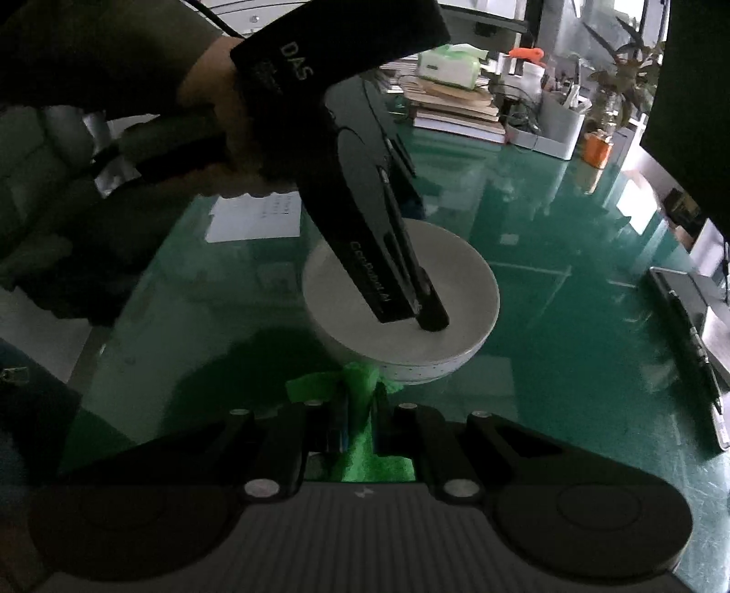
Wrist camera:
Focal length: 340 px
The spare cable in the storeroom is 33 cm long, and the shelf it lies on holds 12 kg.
1. Next, the distance between the bowl located at (461, 274) and the surface at (291, 331). I need it in cm. Return JSON.
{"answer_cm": 11.7}
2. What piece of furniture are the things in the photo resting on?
Table
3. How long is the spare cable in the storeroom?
33 cm
4. Say the depth of the paper sheet located at (256, 219). I need it in cm. Return JSON.
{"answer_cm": 30.3}
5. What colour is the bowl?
The bowl is white.
6. Is the bowl located at (461, 274) set back farther from the camera than the green cloth located at (356, 388)? Return JSON.
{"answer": true}
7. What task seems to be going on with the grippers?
One gripper is holding a piece of cloth by the bowl while another, hand-held one reaches into the bowl.
